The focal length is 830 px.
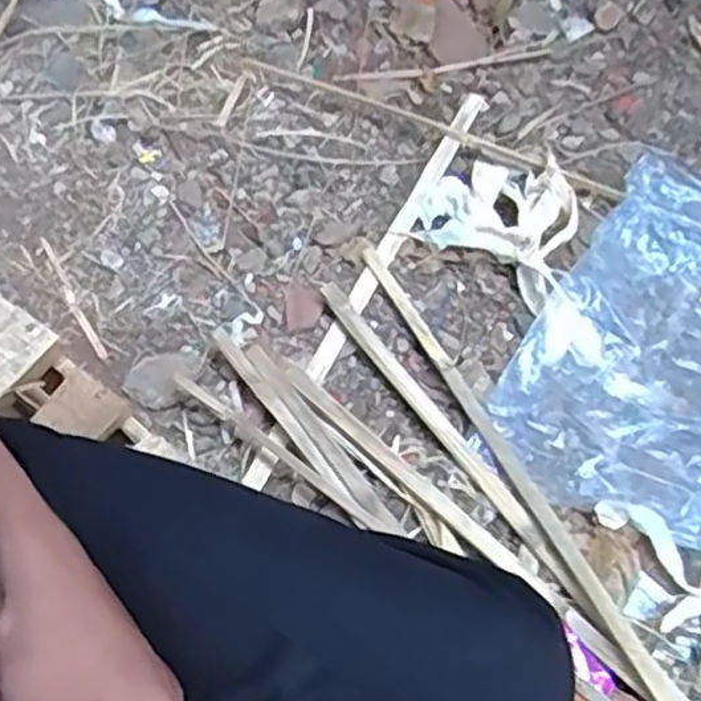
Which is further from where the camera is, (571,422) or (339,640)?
(571,422)

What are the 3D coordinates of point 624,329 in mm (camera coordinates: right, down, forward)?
(331, -19, 1019)

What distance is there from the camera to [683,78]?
1.296 metres

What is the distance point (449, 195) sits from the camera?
3.695 ft

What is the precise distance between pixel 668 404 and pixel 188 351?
22.26 inches

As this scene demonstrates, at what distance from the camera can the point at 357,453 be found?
35.39 inches

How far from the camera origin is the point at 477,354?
1.019 metres

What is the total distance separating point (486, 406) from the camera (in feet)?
3.156

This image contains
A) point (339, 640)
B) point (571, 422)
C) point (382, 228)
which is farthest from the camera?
point (382, 228)

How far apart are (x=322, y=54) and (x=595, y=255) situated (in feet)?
1.638

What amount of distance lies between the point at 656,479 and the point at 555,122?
55.7 centimetres

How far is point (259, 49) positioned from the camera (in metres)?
1.264

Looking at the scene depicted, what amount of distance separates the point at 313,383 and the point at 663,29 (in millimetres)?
808

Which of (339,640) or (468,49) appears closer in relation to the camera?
(339,640)

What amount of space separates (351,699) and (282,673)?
3.2 cm

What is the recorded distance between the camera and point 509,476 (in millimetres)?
907

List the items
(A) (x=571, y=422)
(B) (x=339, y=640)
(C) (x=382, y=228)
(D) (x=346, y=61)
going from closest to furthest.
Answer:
(B) (x=339, y=640) < (A) (x=571, y=422) < (C) (x=382, y=228) < (D) (x=346, y=61)

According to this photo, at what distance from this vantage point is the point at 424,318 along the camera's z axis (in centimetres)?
103.6

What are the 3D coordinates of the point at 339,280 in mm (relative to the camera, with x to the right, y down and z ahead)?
(-13, -80, 1050)

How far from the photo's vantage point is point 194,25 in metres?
1.280

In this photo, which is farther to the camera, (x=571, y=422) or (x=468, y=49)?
(x=468, y=49)

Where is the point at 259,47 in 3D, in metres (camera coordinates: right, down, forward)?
(-0.132, -0.423, 1.269)

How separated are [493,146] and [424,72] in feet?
0.536
